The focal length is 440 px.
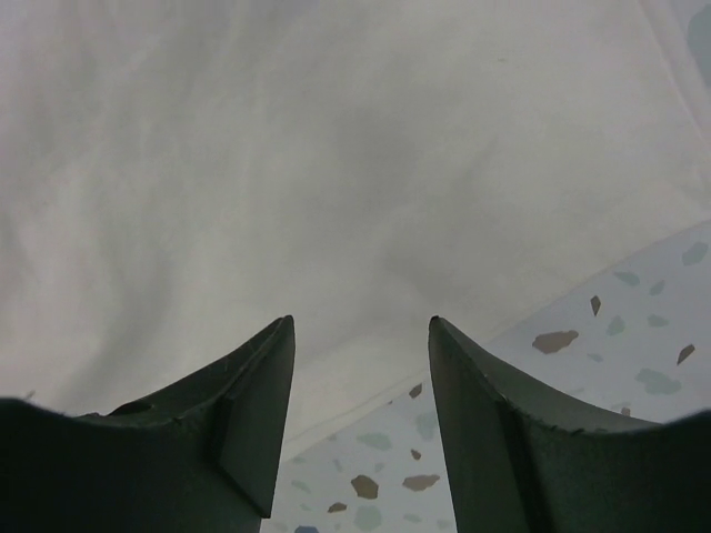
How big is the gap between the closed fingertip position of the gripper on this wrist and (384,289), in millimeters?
69

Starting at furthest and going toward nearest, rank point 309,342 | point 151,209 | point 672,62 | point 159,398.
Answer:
1. point 309,342
2. point 151,209
3. point 672,62
4. point 159,398

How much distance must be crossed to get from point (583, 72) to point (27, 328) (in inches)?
11.83

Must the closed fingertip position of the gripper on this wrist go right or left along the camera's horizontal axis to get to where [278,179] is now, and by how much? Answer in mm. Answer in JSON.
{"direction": "left", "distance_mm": 37}

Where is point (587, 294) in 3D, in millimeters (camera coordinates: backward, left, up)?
(-212, -109, -10)

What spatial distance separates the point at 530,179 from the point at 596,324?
0.084 meters

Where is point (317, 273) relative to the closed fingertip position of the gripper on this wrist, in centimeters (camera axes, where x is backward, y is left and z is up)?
(-6.5, 2.2, 1.8)

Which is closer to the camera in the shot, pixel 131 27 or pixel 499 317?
pixel 131 27

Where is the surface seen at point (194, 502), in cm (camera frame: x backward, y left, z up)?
(-6.6, 2.6, -3.5)

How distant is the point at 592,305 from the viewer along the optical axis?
214mm

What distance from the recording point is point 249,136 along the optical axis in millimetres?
191

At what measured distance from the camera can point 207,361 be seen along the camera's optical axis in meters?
0.238

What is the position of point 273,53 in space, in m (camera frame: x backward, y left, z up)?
(-0.177, 0.037, 0.090)

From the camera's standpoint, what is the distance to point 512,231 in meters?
0.202

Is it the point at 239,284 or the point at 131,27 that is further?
the point at 239,284

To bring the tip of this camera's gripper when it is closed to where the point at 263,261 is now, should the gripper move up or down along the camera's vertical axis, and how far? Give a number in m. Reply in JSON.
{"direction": "up", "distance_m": 0.024}

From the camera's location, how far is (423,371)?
0.767 ft

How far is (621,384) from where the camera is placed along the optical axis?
231mm

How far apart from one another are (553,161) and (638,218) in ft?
0.160

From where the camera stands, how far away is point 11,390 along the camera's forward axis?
25.2 cm

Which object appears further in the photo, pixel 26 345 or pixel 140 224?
pixel 26 345

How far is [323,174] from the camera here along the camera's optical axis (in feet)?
0.642

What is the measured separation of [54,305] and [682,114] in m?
0.312

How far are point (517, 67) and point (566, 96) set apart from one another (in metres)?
0.024

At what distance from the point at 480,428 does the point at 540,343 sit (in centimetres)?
15.6

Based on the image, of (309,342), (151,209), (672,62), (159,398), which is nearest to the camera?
(159,398)

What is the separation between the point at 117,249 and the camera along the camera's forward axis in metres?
0.215
